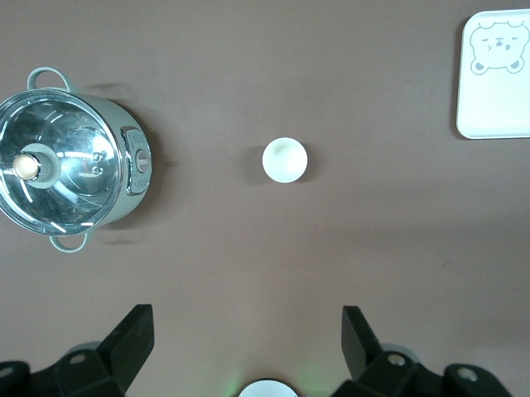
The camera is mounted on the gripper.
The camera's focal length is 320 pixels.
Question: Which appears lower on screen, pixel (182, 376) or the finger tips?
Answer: Pixel (182, 376).

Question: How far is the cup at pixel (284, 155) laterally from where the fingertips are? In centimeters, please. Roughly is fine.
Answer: Right 4 centimeters.

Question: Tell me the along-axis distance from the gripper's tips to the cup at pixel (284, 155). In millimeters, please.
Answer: 411 millimeters.

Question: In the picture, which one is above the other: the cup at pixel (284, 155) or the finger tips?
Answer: The cup at pixel (284, 155).

